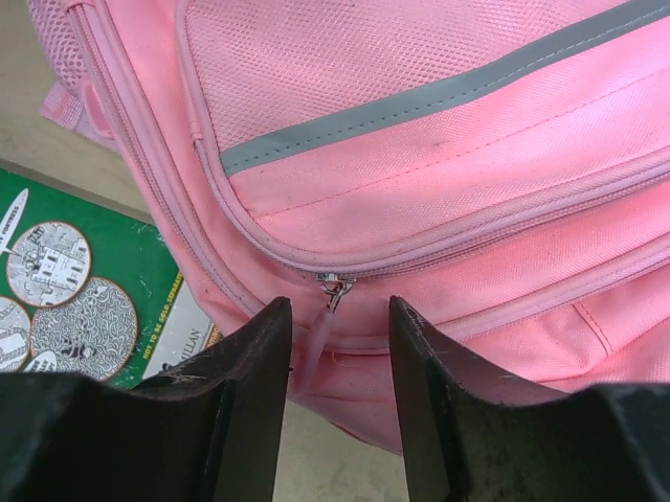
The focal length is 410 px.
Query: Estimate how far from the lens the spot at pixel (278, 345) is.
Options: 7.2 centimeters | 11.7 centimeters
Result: 11.7 centimeters
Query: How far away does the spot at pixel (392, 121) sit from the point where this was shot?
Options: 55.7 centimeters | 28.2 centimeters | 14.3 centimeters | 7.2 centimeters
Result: 14.3 centimeters
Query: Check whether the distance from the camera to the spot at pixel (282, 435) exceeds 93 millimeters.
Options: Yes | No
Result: Yes
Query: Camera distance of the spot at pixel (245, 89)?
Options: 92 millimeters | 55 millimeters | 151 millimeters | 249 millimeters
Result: 151 millimeters
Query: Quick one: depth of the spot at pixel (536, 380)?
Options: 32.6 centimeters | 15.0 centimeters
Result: 15.0 centimeters
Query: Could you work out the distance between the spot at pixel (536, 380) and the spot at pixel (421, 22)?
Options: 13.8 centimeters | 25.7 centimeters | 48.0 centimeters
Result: 13.8 centimeters
